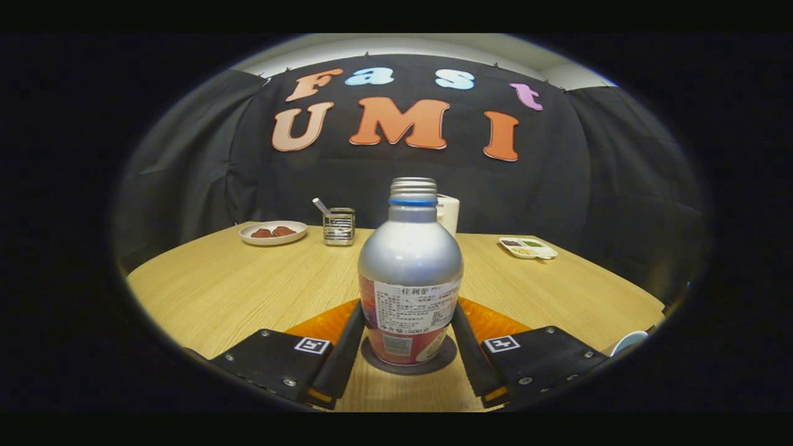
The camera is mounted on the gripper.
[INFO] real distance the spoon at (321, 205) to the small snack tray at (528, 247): 592 millimetres
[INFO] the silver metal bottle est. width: 59 millimetres
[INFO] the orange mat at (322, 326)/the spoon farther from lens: the spoon
